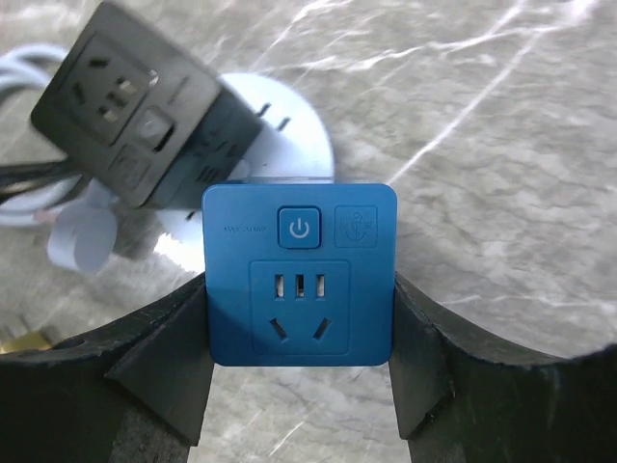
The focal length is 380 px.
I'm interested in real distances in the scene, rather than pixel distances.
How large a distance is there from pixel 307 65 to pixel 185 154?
0.364 ft

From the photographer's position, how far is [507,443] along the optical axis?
0.054 m

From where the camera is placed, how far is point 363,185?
4.43 inches

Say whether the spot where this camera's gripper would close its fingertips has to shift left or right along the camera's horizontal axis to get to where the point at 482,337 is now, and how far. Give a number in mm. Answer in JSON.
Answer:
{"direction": "right", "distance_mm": 42}

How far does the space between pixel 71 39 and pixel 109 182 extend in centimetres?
15.2

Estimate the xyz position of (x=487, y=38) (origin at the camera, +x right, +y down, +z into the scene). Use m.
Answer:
(0.096, -0.107, 0.211)

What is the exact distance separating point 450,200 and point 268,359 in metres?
0.145

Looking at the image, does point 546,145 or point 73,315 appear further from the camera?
point 73,315

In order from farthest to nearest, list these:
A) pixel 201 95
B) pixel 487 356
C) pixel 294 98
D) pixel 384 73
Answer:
pixel 384 73, pixel 294 98, pixel 201 95, pixel 487 356

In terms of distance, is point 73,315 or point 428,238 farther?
point 73,315

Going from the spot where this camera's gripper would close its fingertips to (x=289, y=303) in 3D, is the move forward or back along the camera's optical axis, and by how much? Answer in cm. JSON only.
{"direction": "back", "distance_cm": 3.1}

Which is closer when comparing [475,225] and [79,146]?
[79,146]

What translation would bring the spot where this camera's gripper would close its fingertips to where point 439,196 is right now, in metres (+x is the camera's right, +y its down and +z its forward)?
(0.076, -0.037, 0.068)

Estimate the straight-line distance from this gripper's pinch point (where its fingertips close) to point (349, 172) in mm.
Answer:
92

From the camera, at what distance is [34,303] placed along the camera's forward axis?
242 millimetres

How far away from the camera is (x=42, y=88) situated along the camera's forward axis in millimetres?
235

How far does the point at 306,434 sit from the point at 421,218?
148 mm

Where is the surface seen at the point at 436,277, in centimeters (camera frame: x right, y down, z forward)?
(7.0, 2.8, 22.0)

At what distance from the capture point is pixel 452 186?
21.6cm

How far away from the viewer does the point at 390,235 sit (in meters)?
0.114

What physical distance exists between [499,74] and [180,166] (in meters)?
0.180

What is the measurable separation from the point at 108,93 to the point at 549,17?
0.227 m

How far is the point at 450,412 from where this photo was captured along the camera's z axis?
0.226ft

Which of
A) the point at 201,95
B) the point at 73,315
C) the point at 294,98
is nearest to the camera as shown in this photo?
the point at 201,95

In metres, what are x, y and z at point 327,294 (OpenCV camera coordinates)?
(0.004, 0.020, 0.117)

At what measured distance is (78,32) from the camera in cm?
23.1

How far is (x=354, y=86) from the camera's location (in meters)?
0.218
